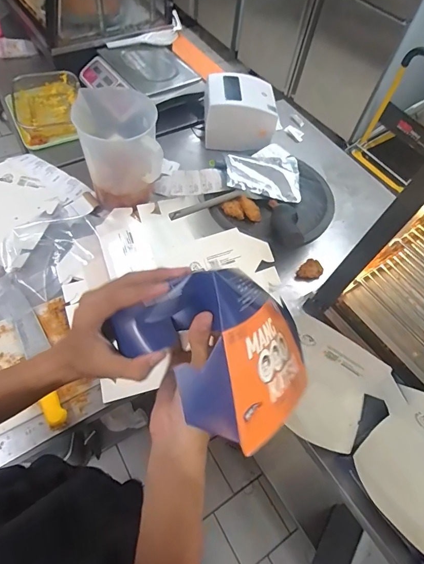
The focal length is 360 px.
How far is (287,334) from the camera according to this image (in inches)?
18.51

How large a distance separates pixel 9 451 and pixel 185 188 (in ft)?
2.18

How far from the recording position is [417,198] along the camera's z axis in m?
0.55

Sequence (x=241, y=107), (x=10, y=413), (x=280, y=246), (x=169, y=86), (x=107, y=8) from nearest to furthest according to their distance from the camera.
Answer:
(x=10, y=413)
(x=280, y=246)
(x=241, y=107)
(x=169, y=86)
(x=107, y=8)

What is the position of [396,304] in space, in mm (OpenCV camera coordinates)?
(366, 41, 732)

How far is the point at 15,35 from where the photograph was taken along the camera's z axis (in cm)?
135.7

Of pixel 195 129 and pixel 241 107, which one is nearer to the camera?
pixel 241 107

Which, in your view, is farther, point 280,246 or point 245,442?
point 280,246

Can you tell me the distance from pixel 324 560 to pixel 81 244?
1114mm

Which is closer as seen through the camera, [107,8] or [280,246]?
[280,246]

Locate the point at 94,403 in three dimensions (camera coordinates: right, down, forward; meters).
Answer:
(-0.232, 0.236, 0.716)

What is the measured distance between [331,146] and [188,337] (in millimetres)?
1051

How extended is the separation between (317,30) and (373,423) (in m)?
2.17

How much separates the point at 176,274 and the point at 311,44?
2.30 meters

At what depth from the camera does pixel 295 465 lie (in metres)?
1.43

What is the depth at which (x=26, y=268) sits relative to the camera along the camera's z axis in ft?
2.77

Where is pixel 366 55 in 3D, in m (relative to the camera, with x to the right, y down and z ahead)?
(0.882, -1.302, 1.999)

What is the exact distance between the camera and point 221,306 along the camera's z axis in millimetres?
347

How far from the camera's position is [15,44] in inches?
50.42

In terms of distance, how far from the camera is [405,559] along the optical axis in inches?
25.37

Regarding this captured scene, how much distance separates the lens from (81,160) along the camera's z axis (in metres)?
1.03

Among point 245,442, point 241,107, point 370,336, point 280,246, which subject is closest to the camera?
point 245,442

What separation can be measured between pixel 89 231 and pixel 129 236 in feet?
0.34
